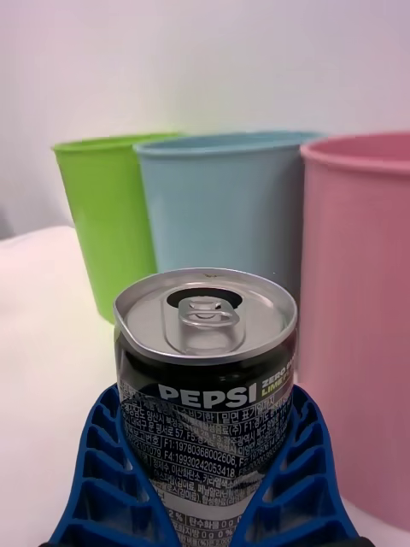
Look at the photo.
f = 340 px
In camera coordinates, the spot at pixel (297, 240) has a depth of 0.262 m.
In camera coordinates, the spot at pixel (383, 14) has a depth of 0.261 m.
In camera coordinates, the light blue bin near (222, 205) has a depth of 0.238 m.
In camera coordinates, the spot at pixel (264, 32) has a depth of 0.331 m.
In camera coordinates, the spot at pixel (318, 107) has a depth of 0.321 m.
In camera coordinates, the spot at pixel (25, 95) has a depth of 0.763 m.
